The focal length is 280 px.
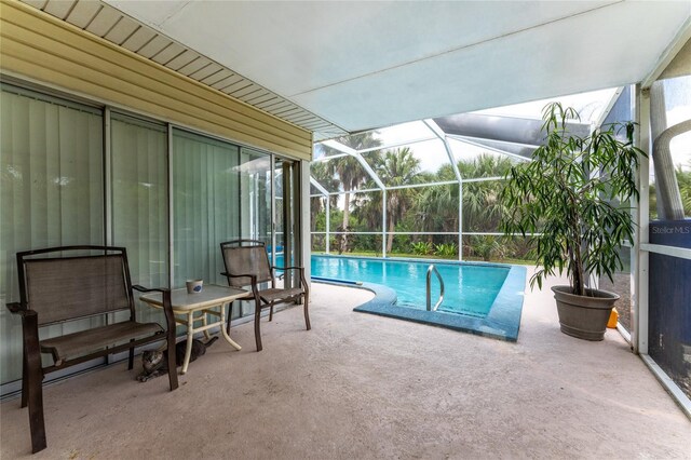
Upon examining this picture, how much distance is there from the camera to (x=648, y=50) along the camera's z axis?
226cm

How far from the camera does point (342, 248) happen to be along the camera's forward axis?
40.8 feet

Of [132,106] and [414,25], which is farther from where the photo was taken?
[132,106]

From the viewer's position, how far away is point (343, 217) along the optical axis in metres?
13.4

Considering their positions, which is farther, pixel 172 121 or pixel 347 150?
pixel 347 150

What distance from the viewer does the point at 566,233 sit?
9.83ft

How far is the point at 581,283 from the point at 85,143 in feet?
16.1

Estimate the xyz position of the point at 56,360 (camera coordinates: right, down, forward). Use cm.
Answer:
(-163, 74, 159)

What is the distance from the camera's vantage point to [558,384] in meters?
2.10

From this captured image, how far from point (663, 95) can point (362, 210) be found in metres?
11.0

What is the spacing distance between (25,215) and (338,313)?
125 inches

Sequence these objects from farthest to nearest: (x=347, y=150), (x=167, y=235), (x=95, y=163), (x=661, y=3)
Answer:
(x=347, y=150), (x=167, y=235), (x=95, y=163), (x=661, y=3)

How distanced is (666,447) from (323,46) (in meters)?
3.33

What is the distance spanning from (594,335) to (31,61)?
17.4 ft

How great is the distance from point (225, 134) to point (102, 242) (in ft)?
5.34

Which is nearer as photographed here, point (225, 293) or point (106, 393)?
point (106, 393)

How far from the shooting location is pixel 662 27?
2.02m

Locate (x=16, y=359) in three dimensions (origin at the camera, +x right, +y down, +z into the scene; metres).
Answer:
(-2.37, 0.93, 2.03)

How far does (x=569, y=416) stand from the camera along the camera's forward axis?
175 cm

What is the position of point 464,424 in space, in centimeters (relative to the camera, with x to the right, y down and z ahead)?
(71, 116, 168)

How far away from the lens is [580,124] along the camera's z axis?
4539 millimetres

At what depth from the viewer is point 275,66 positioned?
8.48 ft

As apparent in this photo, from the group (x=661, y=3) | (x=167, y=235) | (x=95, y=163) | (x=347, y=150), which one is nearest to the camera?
(x=661, y=3)
